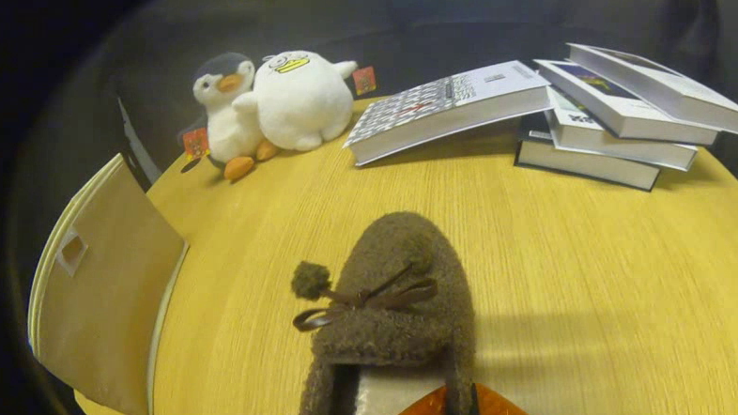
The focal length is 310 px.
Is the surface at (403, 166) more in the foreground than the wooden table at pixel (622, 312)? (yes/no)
no
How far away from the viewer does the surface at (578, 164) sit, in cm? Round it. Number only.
27
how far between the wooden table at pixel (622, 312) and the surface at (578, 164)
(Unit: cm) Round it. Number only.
19
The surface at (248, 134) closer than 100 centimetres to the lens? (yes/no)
yes
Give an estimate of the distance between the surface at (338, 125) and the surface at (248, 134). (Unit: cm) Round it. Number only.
14
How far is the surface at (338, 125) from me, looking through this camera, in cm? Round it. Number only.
47
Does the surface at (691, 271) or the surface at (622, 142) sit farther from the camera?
surface at (622, 142)
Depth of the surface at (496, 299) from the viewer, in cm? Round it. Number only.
20
